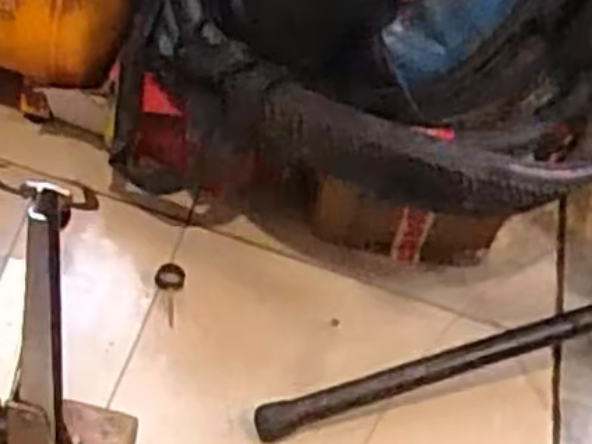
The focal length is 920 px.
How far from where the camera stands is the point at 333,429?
1.253 meters

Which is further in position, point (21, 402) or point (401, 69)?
point (401, 69)

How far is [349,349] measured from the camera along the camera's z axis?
135.9cm

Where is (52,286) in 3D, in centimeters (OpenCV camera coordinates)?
(-23.6, 6.4, 88.4)

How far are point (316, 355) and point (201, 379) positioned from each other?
0.561ft

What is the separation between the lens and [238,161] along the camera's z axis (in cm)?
140.9

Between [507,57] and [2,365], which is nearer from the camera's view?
[2,365]

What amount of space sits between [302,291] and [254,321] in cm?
9.7

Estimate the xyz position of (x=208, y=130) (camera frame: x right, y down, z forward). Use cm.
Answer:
(-13.1, -13.7, 137.9)

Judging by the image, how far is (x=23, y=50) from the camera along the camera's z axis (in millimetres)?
1346

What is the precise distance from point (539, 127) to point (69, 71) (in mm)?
700

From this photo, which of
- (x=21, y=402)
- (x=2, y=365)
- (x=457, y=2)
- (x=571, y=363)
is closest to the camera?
(x=21, y=402)

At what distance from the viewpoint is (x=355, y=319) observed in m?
1.405

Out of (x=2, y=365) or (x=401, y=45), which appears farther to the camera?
(x=401, y=45)

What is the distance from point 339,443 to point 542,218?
578 millimetres

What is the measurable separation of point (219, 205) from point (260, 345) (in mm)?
252

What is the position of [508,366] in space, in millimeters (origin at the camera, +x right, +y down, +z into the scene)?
(302, 205, 1393)

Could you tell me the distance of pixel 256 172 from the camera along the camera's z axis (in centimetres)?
142.9

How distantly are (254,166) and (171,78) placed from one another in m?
0.198

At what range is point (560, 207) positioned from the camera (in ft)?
5.263

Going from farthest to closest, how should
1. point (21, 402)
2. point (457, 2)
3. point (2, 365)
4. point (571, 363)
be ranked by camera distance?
1. point (571, 363)
2. point (457, 2)
3. point (2, 365)
4. point (21, 402)

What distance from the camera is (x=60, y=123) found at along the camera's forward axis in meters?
1.481

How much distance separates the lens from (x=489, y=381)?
54.34 inches
